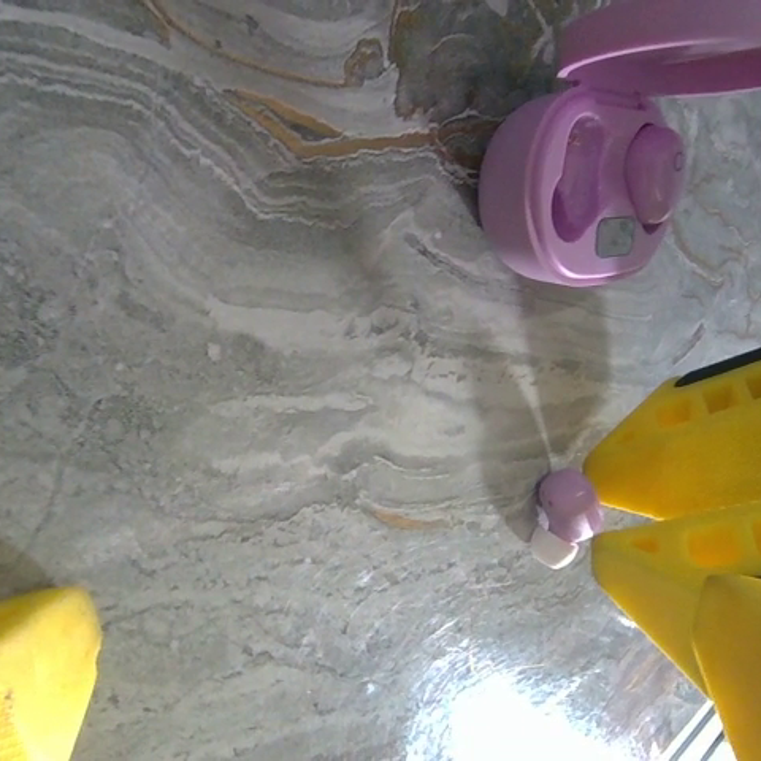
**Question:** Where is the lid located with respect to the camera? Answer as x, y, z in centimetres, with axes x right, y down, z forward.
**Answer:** (4.1, -5.3, 9.8)

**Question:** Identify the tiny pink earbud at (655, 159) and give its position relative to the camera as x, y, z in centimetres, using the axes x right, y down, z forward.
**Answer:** (6.0, -4.8, 13.4)

